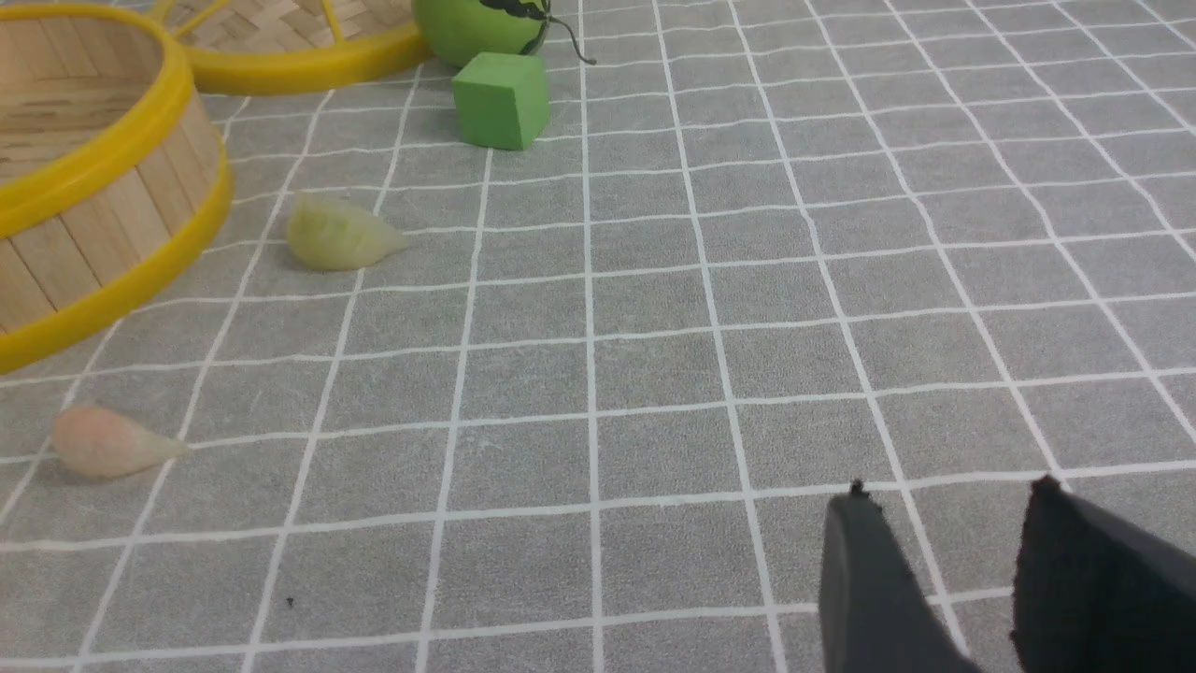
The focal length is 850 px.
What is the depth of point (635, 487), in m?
0.27
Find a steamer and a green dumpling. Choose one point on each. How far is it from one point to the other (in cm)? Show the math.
Steamer: pixel (102, 221), depth ≈ 33.2 cm
Green dumpling: pixel (342, 235), depth ≈ 35.4 cm
Offset across the image ≈ 8.6 cm
Depth offset = 35.4 - 33.2 = 2.2 cm
Distance = √(offset across the image² + depth offset²) = √(8.6² + 2.2²) = 8.9 cm
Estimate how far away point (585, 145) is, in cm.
42.4
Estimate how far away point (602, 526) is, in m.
0.26
